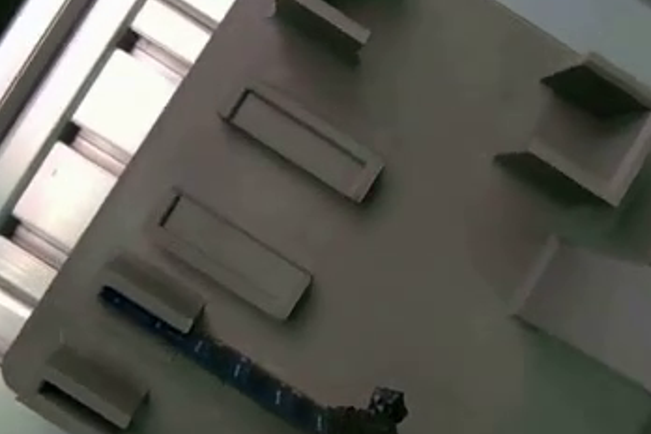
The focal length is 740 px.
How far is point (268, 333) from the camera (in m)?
0.260
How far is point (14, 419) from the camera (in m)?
0.260
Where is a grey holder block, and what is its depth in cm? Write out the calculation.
Location: (287, 128)
Endpoints: (234, 95), (374, 182)
Size in the image = sqrt((374 - 234)^2 + (182 - 95)^2) = 165 px
Real size: about 5.6 cm
Distance from the camera = focal length * real size / size in the image = 740 * 5.6 / 165 = 25.1 cm
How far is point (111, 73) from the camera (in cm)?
26.7
